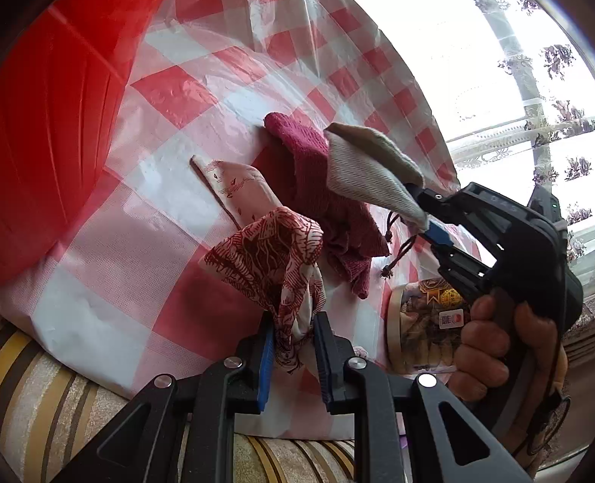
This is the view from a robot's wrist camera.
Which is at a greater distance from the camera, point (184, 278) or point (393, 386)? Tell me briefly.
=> That's point (184, 278).
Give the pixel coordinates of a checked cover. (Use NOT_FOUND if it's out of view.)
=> (183, 259)
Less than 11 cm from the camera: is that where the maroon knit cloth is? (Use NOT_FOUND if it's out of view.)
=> No.
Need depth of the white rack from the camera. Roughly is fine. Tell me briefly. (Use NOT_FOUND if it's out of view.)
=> NOT_FOUND
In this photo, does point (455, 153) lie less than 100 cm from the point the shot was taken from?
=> Yes.
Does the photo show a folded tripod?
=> No.
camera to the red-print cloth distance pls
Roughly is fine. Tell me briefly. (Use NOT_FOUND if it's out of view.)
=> The camera is 10 cm from the red-print cloth.
